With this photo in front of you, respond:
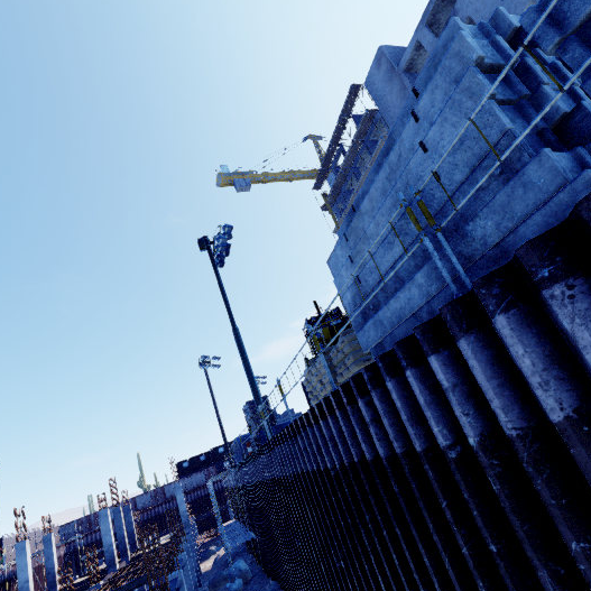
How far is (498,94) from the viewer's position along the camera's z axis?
341 cm

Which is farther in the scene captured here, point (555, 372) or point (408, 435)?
point (408, 435)

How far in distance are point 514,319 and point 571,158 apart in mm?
1618

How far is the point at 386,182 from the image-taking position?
4901mm

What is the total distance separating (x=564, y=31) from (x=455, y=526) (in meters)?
4.64

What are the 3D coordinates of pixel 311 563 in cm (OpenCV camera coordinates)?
(50, 804, 1041)

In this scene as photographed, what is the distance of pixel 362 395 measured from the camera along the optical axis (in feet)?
17.5

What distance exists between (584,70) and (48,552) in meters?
40.5

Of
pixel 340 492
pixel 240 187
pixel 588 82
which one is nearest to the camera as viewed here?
pixel 588 82

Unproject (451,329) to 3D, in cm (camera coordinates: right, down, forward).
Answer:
(150, 32, 332)

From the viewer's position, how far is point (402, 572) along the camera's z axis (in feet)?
17.1

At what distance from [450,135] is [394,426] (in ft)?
11.8

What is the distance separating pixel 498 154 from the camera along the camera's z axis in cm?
331

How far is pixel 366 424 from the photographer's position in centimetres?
556

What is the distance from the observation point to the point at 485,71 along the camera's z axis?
139 inches

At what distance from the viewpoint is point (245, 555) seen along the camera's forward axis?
91.2 ft

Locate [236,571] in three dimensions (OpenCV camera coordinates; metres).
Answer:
(-3.60, 17.09, 21.77)

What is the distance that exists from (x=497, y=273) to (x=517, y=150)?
3.90 ft

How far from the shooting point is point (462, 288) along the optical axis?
399 cm

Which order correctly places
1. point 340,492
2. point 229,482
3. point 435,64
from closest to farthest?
point 435,64
point 340,492
point 229,482

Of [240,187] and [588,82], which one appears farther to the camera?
[240,187]

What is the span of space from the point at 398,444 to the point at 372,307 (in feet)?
7.04

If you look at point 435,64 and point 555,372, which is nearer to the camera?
point 555,372
